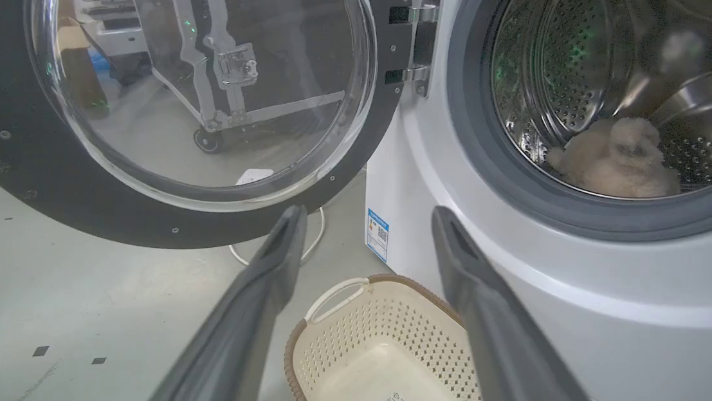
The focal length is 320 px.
farther from camera (the surface at x=233, y=329 vs the hinge at x=420, y=40): The hinge at x=420, y=40
camera range gap the steel drum at x=561, y=65 over the surface at x=69, y=380: 105 millimeters
the surface at x=224, y=0 range from camera: 291 millimeters
